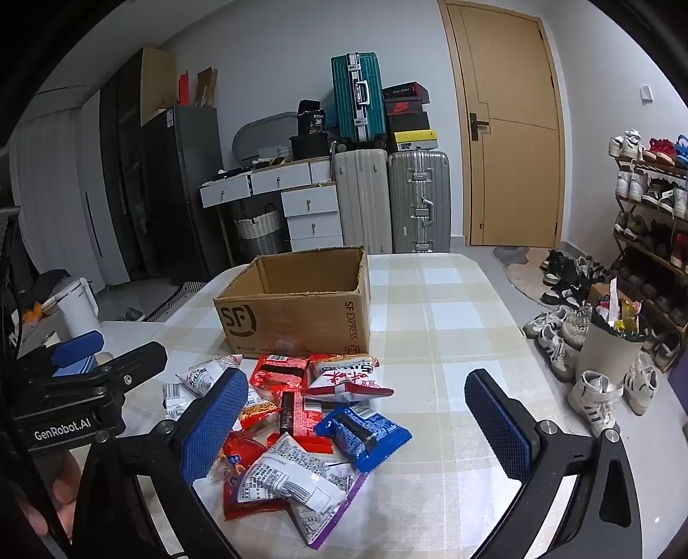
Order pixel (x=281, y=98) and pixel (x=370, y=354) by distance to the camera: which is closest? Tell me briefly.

Pixel (x=370, y=354) is nearer.

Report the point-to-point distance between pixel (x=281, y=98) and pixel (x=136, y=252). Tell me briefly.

Straight line: 228 cm.

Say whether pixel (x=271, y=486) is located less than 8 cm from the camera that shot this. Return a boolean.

False

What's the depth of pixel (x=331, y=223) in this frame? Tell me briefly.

The depth is 182 cm.

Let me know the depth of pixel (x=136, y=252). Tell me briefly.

222 cm, roughly.

